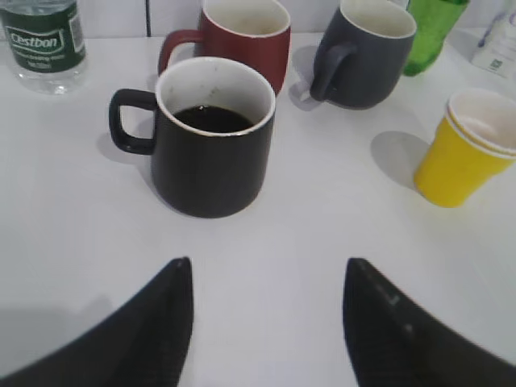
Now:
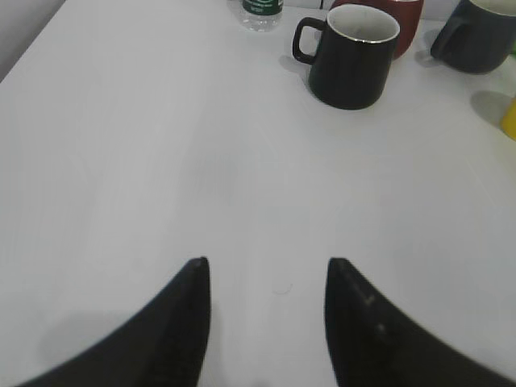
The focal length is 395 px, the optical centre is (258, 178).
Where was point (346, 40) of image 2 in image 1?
[196, 135]
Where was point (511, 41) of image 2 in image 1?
[403, 63]
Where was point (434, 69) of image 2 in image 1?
[316, 111]
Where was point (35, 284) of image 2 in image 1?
out of view
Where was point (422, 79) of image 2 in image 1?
[308, 131]
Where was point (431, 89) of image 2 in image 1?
[323, 146]
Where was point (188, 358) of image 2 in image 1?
on the gripper
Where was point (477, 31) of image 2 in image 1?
[364, 59]
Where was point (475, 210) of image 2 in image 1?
hidden
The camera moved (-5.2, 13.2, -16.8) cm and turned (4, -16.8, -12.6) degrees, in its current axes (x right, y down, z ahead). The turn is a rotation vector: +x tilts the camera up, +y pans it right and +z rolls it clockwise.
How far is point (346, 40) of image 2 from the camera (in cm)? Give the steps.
Match in image 1: (196, 135)
Lens distortion: small
Without the rotation = (196, 135) rotated by (-4, 16.8, 12.6) degrees = (320, 163)
Disparity in y = 163 - 40 = 123 px
Pixels from centre = 163 - 178 = -15 px
Depth = (focal length × move down - pixels from centre × move ahead) / disparity = (395 × 13.2 - (-15) × (-16.8)) / 123 = (5214 - 252) / 123 = 4962 / 123 = 40.3 cm
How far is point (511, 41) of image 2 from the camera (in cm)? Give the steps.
Match in image 1: (403, 63)
Lens distortion: small
Without the rotation = (403, 63) rotated by (-4, 16.8, 12.6) degrees = (574, 128)
Disparity in y = 128 - 41 = 87 px
Pixels from centre = 128 - 178 = -50 px
Depth = (focal length × move down - pixels from centre × move ahead) / disparity = (395 × 13.2 - (-50) × (-16.8)) / 87 = (5214 - 840) / 87 = 4374 / 87 = 50.3 cm
